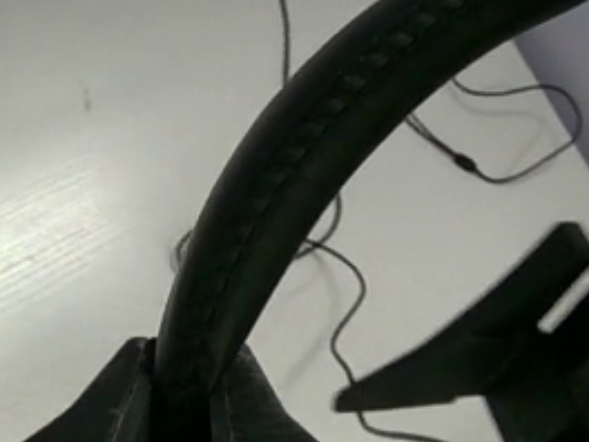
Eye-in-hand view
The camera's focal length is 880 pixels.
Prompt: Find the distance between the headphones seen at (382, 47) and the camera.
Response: 4 inches

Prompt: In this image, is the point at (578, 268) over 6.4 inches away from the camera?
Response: Yes

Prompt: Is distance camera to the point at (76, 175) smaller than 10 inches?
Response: No

